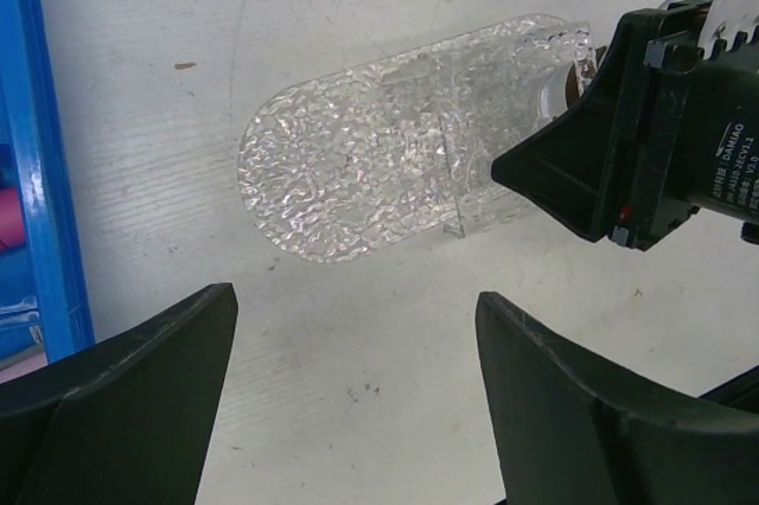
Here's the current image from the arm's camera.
Q: Is the target, the blue bin near (14, 302), left or right of where the fingers are?
A: Left, as far as I can tell.
Q: Would a 30mm advance of the TCP along its approach vector fall short of the blue bin near (14, 302)?
A: Yes
